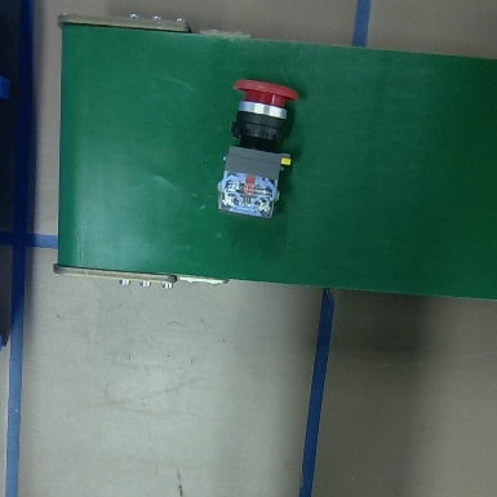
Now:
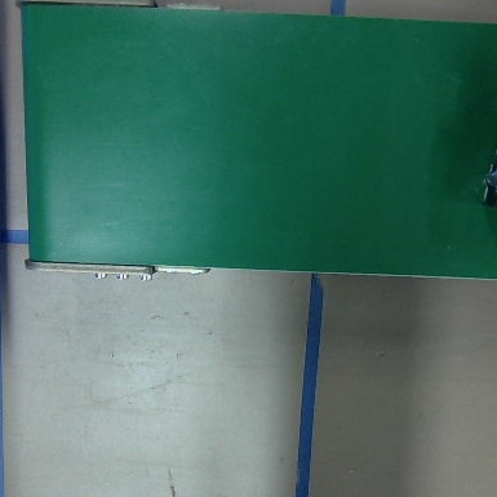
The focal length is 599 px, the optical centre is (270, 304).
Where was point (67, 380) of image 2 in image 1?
[84, 380]
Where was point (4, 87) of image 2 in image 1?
[38, 98]
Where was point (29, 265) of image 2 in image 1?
[57, 269]
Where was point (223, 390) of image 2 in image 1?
[234, 395]
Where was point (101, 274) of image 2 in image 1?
[125, 280]
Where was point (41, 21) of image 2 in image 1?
[81, 41]
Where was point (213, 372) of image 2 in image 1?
[225, 378]
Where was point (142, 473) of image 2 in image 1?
[152, 472]
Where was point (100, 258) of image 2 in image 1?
[124, 266]
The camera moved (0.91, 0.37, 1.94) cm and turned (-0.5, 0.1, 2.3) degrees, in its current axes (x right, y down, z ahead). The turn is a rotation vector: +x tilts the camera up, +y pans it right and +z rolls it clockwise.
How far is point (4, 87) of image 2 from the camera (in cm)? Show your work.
In image 1: (38, 98)
Lens distortion: small
Corrected for the turn = (38, 98) rotated by (0.5, -0.1, -2.3) degrees = (28, 102)
Shift in x = 28 - 4 = 24 px
Pixels from centre = 28 - 270 = -242 px
Depth = (focal length * move right - pixels from centre * move ahead) / shift = (599 * 0.91 - (-242) * 1.94) / 24 = (545.09 - (-469.48)) / 24 = 1014.57 / 24 = 42.3 cm
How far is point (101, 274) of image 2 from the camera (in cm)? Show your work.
In image 1: (125, 280)
Lens distortion: small
Corrected for the turn = (125, 280) rotated by (0.5, -0.1, -2.3) degrees = (123, 281)
Shift in x = 123 - 101 = 22 px
Pixels from centre = 123 - 270 = -147 px
Depth = (focal length * move right - pixels from centre * move ahead) / shift = (599 * 0.91 - (-147) * 1.94) / 22 = (545.09 - (-285.18)) / 22 = 830.27 / 22 = 37.7 cm
